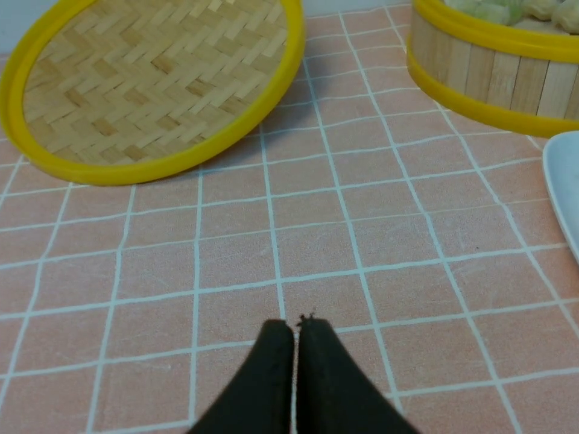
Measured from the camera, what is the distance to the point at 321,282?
1.004ft

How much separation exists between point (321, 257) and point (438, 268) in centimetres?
6.6

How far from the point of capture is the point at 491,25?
1.228 feet

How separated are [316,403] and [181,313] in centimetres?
22.4

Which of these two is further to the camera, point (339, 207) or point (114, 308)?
point (339, 207)

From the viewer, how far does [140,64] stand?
1.552 ft

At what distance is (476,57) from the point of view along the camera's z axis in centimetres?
38.8

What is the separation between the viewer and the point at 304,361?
3.85 inches

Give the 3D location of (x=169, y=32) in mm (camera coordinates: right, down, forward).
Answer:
(-106, -163, 485)

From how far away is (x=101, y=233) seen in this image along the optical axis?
35.0cm

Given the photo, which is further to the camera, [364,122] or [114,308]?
[364,122]

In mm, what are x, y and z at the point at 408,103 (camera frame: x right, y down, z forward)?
(96, -91, 440)

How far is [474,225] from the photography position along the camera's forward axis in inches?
13.07

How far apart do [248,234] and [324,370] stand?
25.1 centimetres

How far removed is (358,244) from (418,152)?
10.4 centimetres

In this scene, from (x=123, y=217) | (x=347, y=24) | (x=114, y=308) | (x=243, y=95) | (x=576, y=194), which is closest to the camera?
(x=114, y=308)

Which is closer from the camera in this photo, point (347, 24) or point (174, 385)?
point (174, 385)

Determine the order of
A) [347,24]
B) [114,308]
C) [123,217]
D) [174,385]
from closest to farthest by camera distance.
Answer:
[174,385] → [114,308] → [123,217] → [347,24]

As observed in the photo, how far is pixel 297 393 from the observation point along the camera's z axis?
106 mm

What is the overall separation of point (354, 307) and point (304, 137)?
0.167 m

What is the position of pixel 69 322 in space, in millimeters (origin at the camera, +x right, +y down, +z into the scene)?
(-120, 58, 298)

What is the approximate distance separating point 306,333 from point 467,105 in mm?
351

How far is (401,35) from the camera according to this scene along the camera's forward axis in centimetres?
53.3
